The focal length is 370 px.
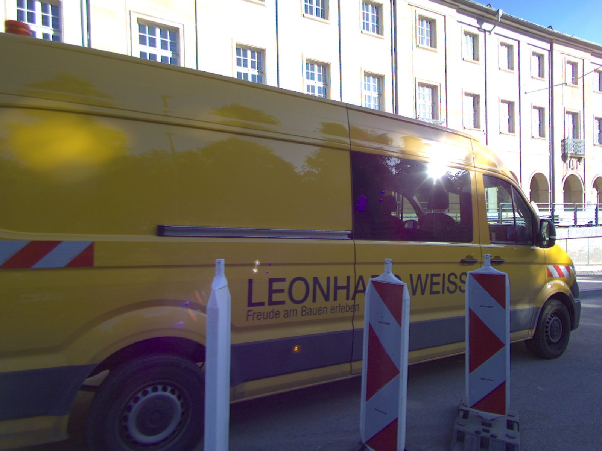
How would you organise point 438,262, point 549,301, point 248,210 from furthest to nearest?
1. point 549,301
2. point 438,262
3. point 248,210

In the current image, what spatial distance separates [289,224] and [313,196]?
0.30 m

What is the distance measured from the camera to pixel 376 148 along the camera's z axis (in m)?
3.15

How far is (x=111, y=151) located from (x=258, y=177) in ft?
2.98

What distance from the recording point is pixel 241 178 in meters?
2.58

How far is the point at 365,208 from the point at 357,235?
230 millimetres

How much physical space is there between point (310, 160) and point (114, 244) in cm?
145

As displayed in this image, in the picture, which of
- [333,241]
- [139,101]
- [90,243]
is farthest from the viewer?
[333,241]

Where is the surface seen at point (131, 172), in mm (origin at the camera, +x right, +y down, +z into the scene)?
(-1012, -307, 2282)

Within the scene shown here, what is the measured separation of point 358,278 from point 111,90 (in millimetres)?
2079

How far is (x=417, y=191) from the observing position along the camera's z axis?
10.6 feet

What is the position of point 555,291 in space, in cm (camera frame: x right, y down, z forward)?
(325, 81, 454)

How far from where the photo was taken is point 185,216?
2406mm

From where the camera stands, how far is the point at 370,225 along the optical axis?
2.92 m

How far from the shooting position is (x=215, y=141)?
8.27 ft

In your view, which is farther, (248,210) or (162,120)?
(248,210)

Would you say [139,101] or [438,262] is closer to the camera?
[139,101]

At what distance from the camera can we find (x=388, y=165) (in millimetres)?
3170

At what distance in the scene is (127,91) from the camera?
230 cm

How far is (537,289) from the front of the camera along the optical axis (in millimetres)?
4210

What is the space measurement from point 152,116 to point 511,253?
367cm

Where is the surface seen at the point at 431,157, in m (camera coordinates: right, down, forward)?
(1.52, -0.76, 4.23)

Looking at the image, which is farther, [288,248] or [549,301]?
[549,301]
